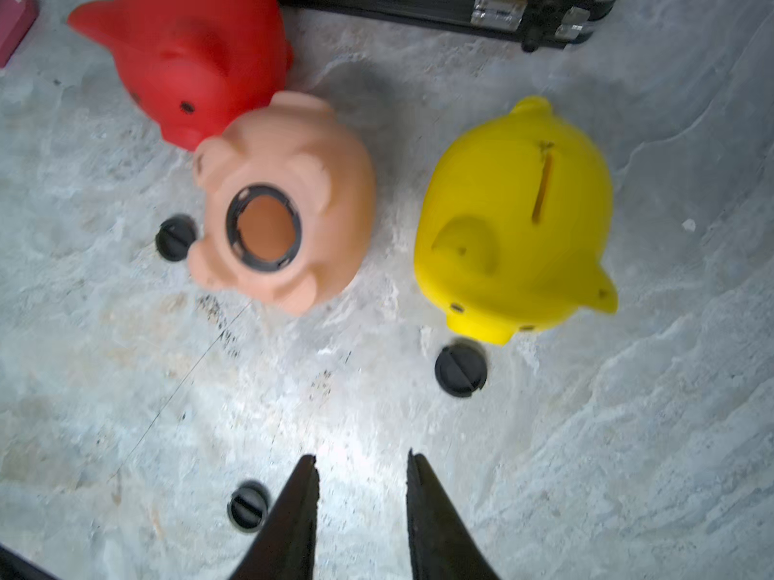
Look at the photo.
Was the camera aimed too far left to have the red pig centred?

no

For someone standing behind the camera and looking the same way, is the red pig to their left or right?

left

